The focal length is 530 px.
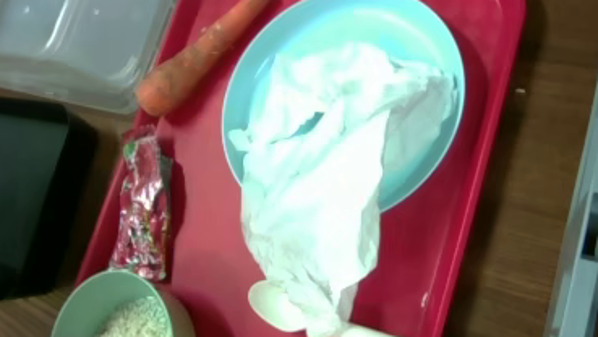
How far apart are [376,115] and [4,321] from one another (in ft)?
1.346

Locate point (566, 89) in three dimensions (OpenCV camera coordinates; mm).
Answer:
(171, -50, 336)

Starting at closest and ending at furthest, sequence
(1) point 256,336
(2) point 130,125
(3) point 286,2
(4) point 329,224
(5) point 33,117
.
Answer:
(4) point 329,224 < (1) point 256,336 < (3) point 286,2 < (2) point 130,125 < (5) point 33,117

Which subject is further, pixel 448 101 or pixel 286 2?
pixel 286 2

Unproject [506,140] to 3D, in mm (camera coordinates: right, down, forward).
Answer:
(135, -18, 343)

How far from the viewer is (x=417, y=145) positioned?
1.095 ft

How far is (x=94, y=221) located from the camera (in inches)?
18.88

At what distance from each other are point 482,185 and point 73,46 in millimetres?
336

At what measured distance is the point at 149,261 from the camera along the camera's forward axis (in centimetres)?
42.1

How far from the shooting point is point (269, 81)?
42.1 centimetres

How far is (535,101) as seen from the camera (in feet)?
1.122

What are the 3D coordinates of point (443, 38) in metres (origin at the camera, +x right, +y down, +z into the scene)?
(0.099, -0.089, 0.360)

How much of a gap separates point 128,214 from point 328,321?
20.1cm

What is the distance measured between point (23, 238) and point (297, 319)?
30.9 centimetres

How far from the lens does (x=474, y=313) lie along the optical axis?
0.322m

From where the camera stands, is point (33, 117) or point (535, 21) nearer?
point (535, 21)

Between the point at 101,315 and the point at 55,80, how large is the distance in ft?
0.755

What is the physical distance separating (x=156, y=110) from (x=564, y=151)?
0.309 m

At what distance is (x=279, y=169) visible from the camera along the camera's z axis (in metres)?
0.380

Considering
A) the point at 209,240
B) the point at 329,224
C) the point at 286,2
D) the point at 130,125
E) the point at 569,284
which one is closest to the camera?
the point at 569,284

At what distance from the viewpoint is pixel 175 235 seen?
430mm

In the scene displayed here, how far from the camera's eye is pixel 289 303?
0.354 m
